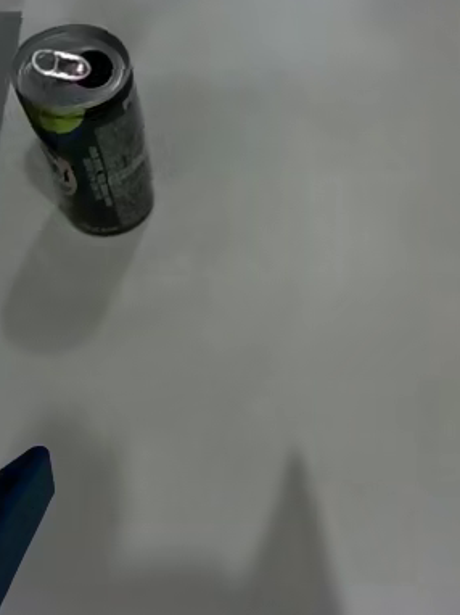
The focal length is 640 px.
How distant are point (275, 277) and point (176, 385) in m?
0.081

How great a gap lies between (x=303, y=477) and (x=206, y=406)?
58 mm

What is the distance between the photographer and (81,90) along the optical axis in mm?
273

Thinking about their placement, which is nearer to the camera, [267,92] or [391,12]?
[267,92]

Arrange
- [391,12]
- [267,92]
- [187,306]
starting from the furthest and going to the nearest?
1. [391,12]
2. [267,92]
3. [187,306]

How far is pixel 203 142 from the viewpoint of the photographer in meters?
0.389

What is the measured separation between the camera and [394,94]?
1.351 feet

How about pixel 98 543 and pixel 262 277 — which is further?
pixel 262 277

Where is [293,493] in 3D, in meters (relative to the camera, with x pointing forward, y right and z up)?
(0.299, 0.030, -0.087)

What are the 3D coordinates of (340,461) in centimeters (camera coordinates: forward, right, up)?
(30.6, 5.4, -7.4)

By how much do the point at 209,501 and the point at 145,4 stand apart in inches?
13.35

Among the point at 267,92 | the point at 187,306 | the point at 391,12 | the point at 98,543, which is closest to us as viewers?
the point at 98,543

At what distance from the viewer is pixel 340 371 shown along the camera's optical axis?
32.6 centimetres

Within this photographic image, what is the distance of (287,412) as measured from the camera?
12.45 inches

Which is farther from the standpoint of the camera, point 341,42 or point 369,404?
point 341,42

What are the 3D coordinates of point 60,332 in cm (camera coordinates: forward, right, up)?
(32.9, -8.5, -1.2)

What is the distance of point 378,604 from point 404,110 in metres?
0.295

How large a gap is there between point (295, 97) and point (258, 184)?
0.251 feet

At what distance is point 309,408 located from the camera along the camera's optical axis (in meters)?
0.318

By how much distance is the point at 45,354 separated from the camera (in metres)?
0.323

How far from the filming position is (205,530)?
0.291 m

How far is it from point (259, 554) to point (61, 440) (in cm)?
10.5

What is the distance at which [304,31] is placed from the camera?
436 mm
